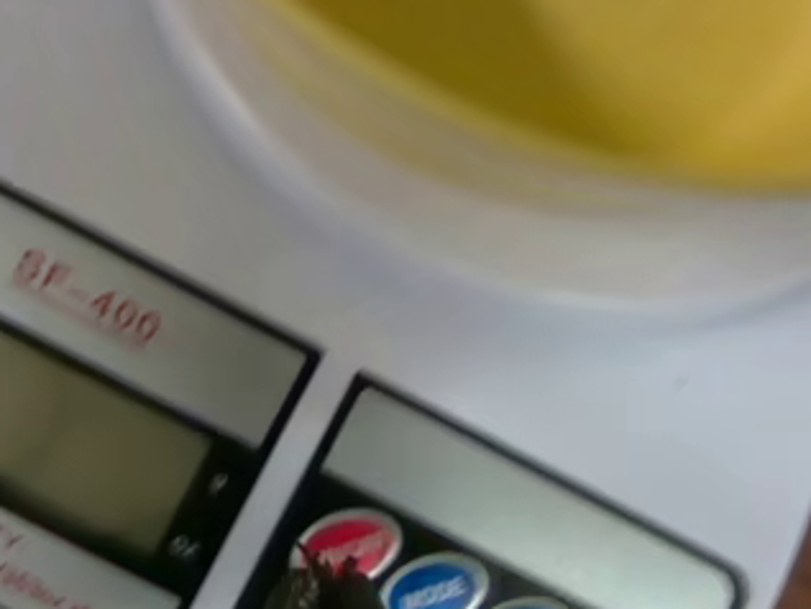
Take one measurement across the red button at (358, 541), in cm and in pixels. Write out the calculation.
Physical size ~ 1.4 cm
Edges: (306, 533), (400, 548)
Apparent size = sqrt((400 - 306)**2 + (548 - 533)**2) = 95 px
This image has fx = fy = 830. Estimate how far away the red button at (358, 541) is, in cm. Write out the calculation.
Distance from the camera = focal length * physical size / apparent size = 830 * 1.4 / 95 = 12.2 cm
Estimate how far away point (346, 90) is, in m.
0.102
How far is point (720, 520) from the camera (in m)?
0.126
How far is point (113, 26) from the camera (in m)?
0.124
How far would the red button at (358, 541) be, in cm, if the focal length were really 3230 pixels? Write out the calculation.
Distance from the camera = focal length * physical size / apparent size = 3230 * 1.4 / 95 = 47.6 cm
